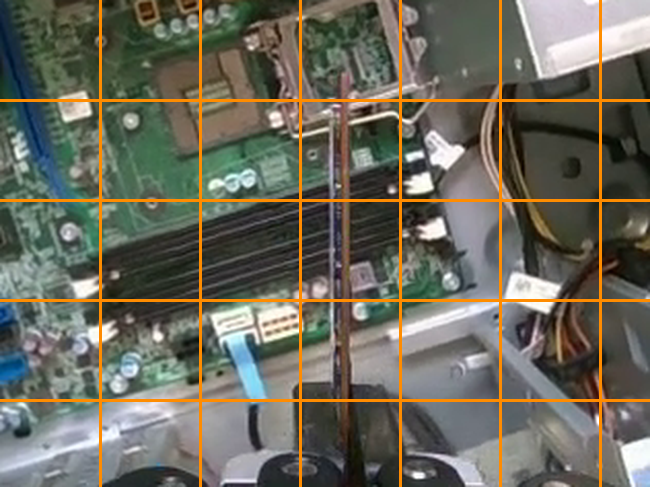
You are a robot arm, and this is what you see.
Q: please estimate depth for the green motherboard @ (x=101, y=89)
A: about 34.9 centimeters
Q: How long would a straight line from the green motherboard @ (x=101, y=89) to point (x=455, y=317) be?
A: about 19.1 centimeters
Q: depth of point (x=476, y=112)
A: about 37.3 centimeters
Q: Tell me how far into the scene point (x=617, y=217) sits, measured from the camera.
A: about 38.8 centimeters
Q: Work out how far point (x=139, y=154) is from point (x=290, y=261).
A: about 8.2 centimeters
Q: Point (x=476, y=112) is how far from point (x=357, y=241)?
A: about 8.2 centimeters
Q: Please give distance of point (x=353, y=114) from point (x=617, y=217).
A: about 13.8 centimeters
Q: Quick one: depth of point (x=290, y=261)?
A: about 36.2 centimeters
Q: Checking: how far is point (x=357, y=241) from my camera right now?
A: about 36.3 centimeters
